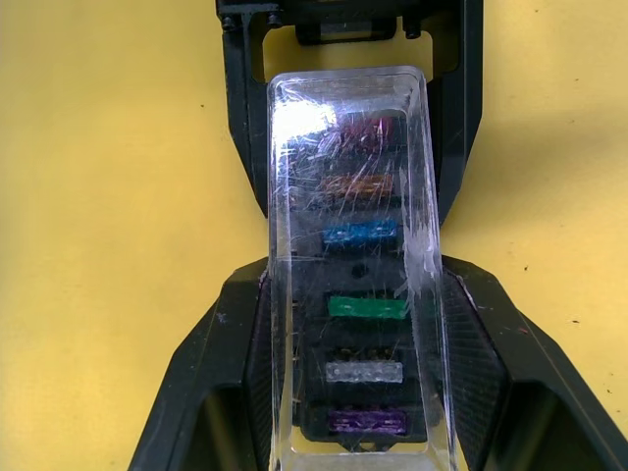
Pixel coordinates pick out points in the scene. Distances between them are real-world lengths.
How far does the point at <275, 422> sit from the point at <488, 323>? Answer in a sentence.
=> The point at <275, 422> lies at a distance from the point at <488, 323> of about 0.049 metres.
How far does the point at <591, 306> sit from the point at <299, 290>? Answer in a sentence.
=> The point at <591, 306> lies at a distance from the point at <299, 290> of about 0.097 metres.
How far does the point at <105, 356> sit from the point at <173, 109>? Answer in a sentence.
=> The point at <105, 356> lies at a distance from the point at <173, 109> of about 0.090 metres.
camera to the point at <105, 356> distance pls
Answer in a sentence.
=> Looking through the camera, the point at <105, 356> is about 0.133 metres away.
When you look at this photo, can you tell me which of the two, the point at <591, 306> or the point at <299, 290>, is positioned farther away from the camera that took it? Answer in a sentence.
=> Of the two, the point at <591, 306> and the point at <299, 290>, the farther is the point at <591, 306>.
